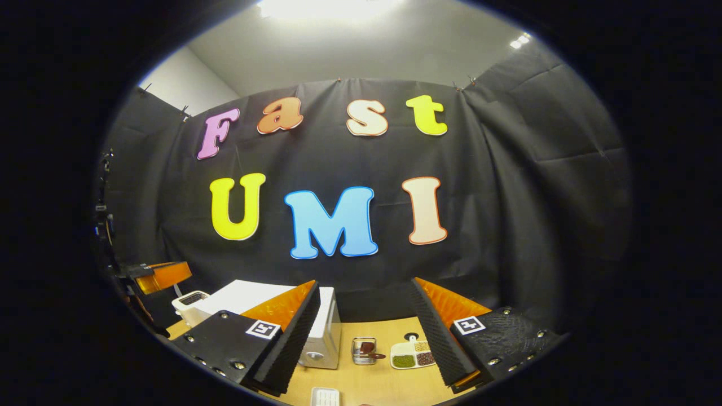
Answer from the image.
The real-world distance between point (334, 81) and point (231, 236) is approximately 38.9 inches.
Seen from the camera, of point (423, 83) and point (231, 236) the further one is point (423, 83).
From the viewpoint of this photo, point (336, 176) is 26.7 inches away.
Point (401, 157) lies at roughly 28.0 inches from the camera.
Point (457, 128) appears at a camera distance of 28.8 inches.
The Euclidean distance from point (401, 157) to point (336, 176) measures 11.1 inches.
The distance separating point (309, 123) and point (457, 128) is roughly 27.9 inches.
